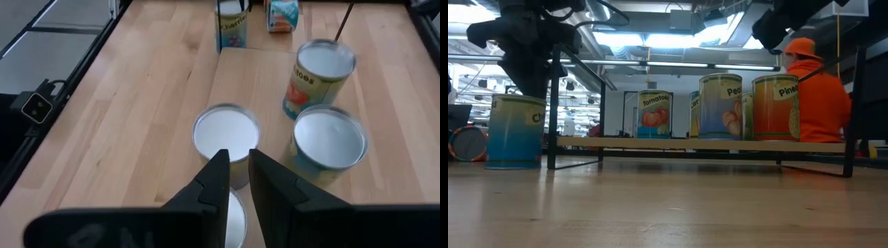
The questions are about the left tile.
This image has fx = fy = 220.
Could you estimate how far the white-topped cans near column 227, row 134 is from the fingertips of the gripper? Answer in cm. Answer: approx. 11.0 cm
